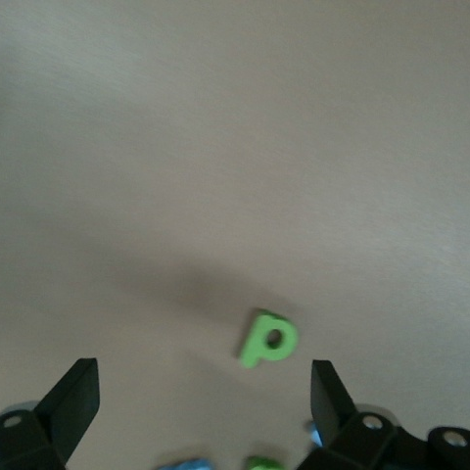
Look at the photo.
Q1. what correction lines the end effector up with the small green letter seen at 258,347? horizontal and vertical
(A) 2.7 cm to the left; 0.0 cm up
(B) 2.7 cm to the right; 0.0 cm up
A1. (B)

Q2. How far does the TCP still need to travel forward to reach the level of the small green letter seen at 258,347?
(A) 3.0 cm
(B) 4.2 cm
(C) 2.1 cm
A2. (B)

